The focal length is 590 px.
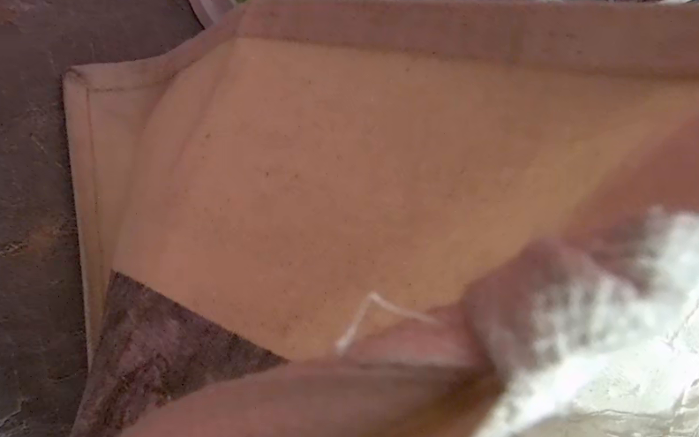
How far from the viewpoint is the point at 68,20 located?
28.6 cm

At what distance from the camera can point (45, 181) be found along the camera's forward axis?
0.862 ft

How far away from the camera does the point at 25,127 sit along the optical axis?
0.851 ft

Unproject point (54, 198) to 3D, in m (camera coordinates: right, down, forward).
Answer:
(-0.141, -0.011, 0.265)

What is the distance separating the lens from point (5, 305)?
238 mm

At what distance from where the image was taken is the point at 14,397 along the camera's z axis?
234 mm

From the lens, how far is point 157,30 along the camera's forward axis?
1.075 ft

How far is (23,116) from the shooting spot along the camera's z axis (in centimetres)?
25.9

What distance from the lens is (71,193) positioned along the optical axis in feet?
0.894

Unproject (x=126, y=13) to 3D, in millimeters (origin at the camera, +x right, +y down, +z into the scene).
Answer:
(-120, -103, 314)

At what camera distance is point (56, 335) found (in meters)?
0.254
